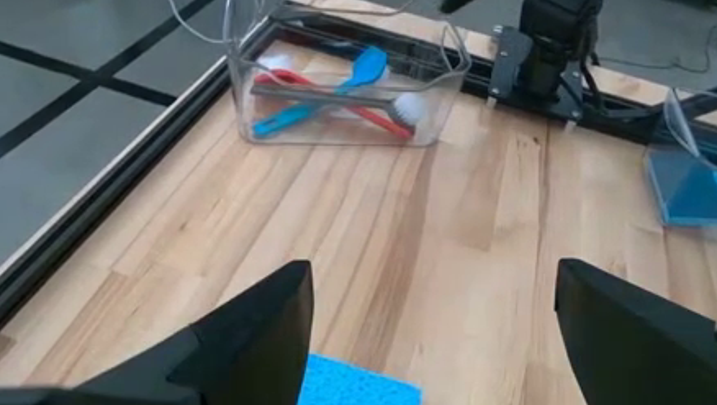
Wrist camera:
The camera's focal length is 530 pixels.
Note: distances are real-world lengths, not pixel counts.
the spot at pixel (x=678, y=195) to the spot at pixel (x=385, y=122) dist - 33 centimetres
less depth (the spot at pixel (x=662, y=35) vs the spot at pixel (x=164, y=61)) - the spot at pixel (x=164, y=61)
real distance the spot at pixel (x=662, y=35) to the spot at pixel (x=112, y=156) - 303 centimetres
farther from lens, the spot at pixel (x=112, y=156) or the spot at pixel (x=673, y=392) - the spot at pixel (x=112, y=156)
